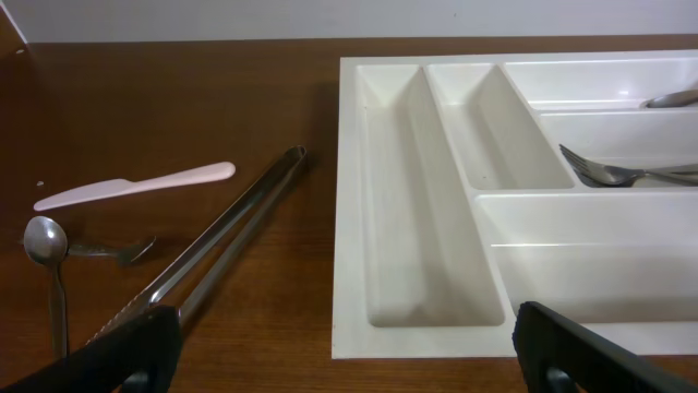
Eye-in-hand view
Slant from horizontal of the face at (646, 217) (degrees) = 83
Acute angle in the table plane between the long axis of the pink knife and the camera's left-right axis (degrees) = 12
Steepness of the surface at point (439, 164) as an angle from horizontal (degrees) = 78
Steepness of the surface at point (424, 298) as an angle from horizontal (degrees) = 1
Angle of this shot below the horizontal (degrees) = 46
